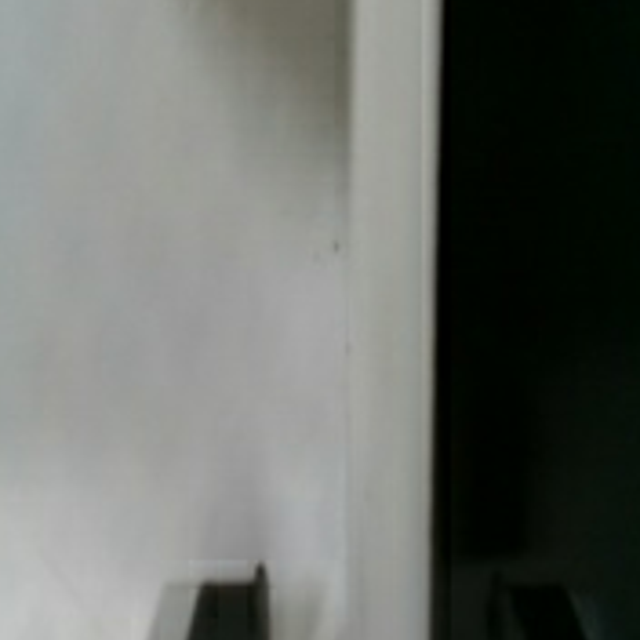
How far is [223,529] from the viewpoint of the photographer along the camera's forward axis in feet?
0.28

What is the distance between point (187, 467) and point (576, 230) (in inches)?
2.35

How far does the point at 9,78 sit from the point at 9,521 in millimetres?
33

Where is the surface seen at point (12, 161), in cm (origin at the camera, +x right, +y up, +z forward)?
(-3.7, 1.1, 7.1)

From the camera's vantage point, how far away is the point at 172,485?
0.279 ft

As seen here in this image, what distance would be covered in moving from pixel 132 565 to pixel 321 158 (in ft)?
0.14

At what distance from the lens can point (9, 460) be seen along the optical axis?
0.08 m

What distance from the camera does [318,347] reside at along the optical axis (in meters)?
0.08

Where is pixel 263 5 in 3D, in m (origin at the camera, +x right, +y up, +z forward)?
(-0.007, 0.023, 0.075)

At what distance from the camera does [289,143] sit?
0.08 m

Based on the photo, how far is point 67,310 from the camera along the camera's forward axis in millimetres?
75

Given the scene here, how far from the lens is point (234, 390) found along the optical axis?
8.3 cm

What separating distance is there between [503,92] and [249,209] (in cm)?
3.6

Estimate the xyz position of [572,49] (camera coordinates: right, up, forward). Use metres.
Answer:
(0.034, 0.021, 0.077)

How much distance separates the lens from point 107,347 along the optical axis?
0.259 feet

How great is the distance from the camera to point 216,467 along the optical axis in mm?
85
